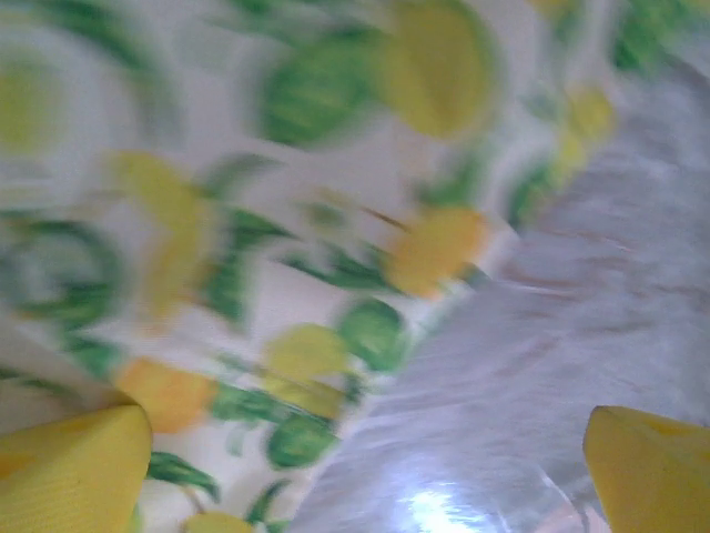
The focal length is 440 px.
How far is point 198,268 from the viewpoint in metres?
0.09

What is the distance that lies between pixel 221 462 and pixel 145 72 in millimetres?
88

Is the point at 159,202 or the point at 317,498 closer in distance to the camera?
the point at 159,202

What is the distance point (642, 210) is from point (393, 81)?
0.11 m

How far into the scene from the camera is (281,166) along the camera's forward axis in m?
0.08

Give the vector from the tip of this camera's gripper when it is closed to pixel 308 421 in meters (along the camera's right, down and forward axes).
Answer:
(-0.015, 0.005, 0.021)

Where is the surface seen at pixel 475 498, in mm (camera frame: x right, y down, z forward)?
(46, 93, 174)

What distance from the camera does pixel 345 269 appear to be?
0.10 meters

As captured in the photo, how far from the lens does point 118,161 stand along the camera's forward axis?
2.85 inches

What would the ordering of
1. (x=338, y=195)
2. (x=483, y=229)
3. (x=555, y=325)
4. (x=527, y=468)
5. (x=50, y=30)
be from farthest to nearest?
(x=527, y=468), (x=555, y=325), (x=483, y=229), (x=338, y=195), (x=50, y=30)

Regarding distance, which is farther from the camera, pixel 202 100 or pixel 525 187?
pixel 525 187

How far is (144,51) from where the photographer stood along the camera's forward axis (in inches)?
2.67

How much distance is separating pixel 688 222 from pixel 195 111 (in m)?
0.17

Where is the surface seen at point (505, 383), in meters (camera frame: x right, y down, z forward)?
(0.050, 0.040, 0.150)

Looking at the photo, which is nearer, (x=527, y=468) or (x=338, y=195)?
(x=338, y=195)

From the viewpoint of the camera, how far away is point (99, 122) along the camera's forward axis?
69 millimetres

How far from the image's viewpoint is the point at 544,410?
17.0 cm

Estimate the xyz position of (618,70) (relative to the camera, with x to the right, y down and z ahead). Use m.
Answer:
(0.069, -0.052, 0.115)

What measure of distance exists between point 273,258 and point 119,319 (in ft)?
0.10

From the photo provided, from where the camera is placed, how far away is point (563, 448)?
0.620ft

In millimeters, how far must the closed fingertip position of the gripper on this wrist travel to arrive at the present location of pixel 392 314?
31

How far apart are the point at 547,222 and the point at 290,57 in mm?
87

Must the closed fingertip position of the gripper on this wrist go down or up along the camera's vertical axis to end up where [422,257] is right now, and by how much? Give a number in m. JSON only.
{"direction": "up", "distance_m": 0.038}

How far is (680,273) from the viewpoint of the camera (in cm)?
17.4

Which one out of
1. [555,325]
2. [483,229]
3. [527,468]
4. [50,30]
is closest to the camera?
[50,30]

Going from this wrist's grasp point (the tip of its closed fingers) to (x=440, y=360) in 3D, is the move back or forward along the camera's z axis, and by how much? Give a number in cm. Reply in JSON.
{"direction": "forward", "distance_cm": 3.8}
